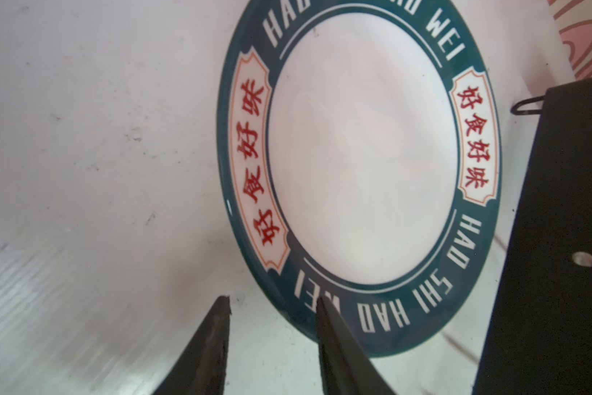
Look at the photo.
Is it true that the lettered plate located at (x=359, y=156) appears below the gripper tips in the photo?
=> No
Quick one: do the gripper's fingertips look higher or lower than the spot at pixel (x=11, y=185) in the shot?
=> Lower
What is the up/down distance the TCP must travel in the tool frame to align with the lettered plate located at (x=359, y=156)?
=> Up: 1.2 inches
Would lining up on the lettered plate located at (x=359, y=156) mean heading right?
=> Yes
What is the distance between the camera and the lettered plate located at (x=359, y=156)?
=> 5.8 inches
